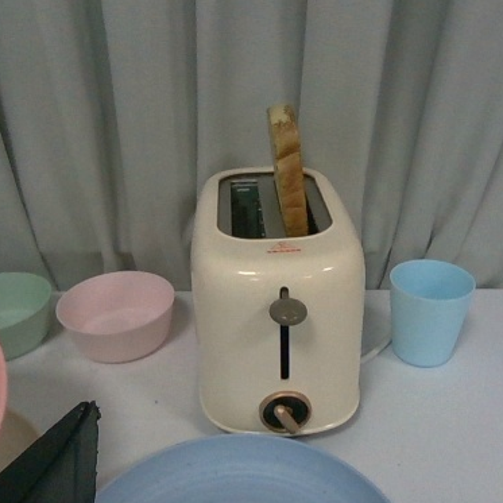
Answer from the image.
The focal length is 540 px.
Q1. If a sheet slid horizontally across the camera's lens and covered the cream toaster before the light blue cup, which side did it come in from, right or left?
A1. Left.

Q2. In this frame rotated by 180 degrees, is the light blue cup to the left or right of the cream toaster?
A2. Left.

